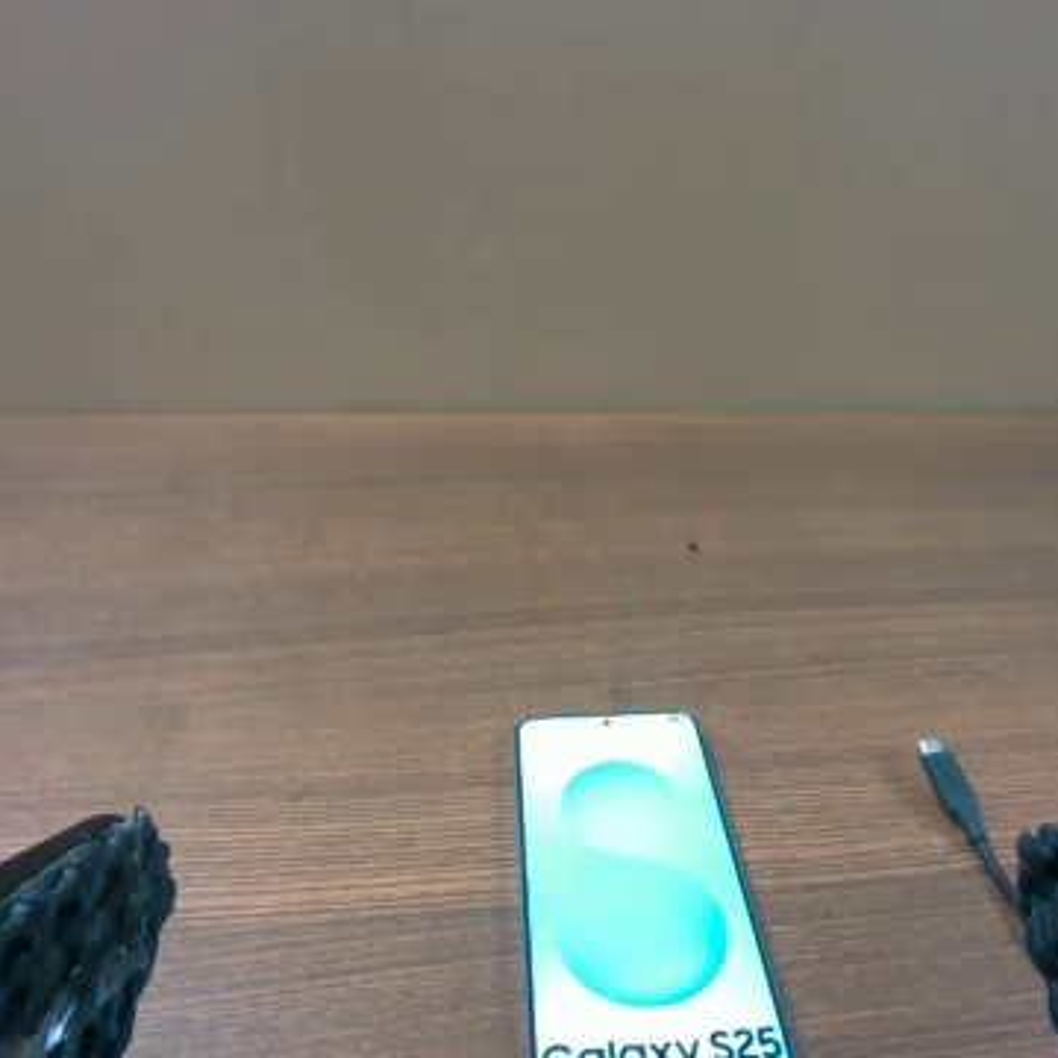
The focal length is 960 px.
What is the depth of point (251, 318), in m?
0.569
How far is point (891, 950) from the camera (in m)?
0.286
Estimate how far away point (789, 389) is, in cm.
64.1
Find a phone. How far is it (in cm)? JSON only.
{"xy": [650, 971], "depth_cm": 26.7}
